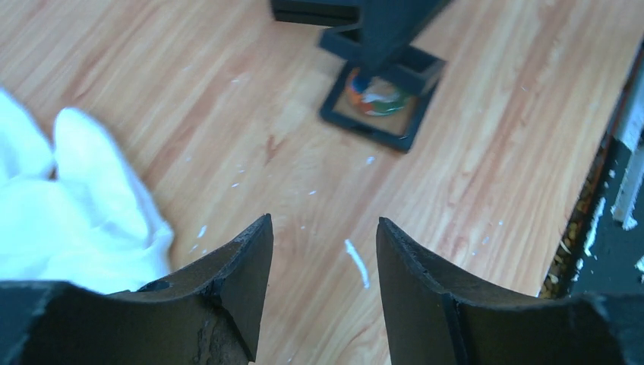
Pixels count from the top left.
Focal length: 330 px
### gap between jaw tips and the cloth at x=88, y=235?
roughly 140 mm

